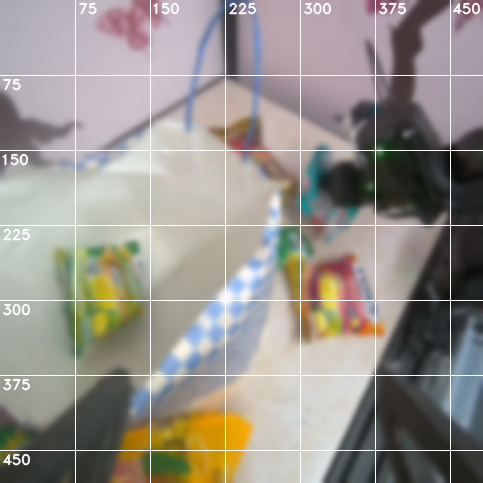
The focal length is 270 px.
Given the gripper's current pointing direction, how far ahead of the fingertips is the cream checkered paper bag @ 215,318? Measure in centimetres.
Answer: 9 cm or so.
